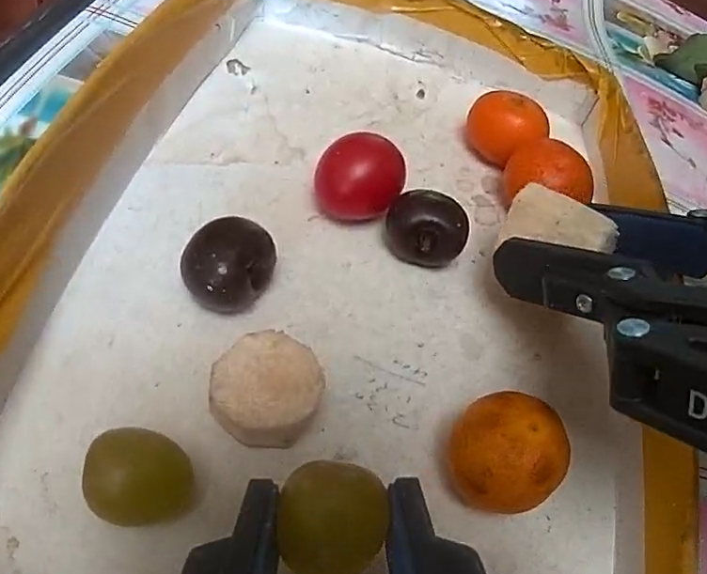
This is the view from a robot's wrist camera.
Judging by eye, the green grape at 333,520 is 103 millimeters from the camera.
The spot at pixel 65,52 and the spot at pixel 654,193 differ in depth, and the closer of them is the spot at pixel 654,193.
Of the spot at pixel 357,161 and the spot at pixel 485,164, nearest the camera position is the spot at pixel 357,161.
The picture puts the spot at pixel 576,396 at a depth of 176 millimeters.
